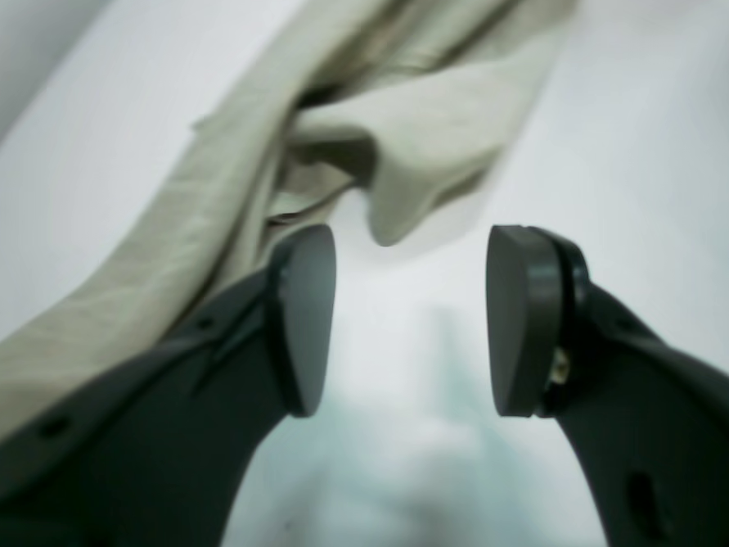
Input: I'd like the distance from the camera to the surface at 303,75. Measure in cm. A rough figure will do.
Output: 25 cm
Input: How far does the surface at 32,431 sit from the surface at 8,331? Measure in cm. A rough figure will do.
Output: 36 cm
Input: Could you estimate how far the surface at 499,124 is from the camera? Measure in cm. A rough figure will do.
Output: 20 cm
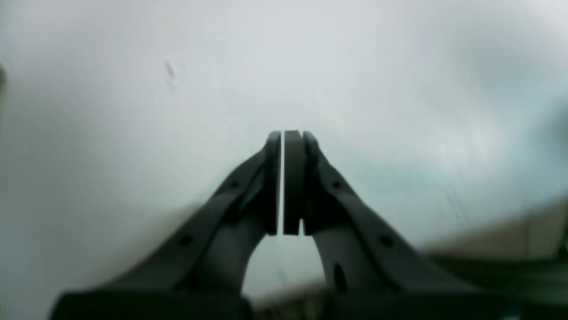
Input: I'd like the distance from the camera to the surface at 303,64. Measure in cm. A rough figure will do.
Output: 19 cm
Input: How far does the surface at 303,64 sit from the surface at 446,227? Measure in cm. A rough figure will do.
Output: 15 cm
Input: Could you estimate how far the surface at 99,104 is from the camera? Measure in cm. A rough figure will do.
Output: 19 cm
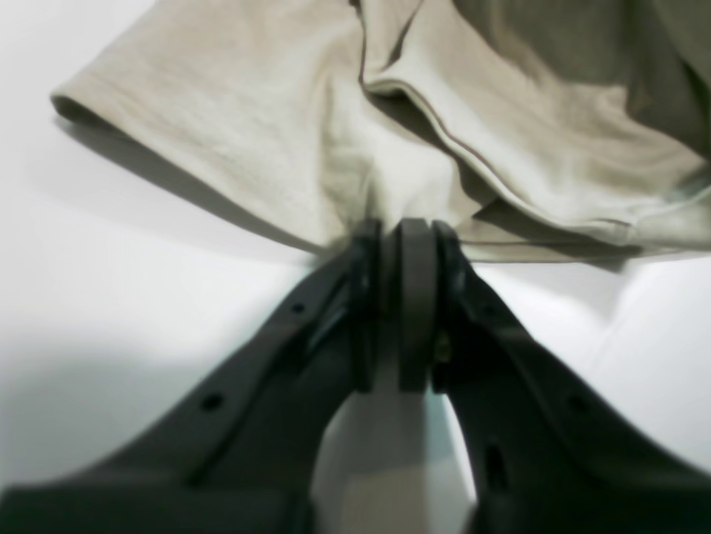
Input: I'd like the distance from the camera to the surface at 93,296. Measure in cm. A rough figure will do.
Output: 13 cm
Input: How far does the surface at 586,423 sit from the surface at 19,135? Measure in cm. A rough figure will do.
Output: 19 cm
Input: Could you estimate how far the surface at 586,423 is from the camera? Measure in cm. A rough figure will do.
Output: 5 cm
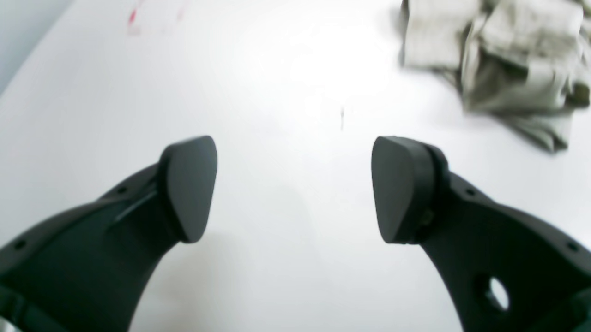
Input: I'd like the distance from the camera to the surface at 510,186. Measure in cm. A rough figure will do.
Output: 19 cm
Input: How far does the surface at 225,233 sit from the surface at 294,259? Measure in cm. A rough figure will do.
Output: 6 cm
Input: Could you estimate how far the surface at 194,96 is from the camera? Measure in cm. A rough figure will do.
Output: 28 cm
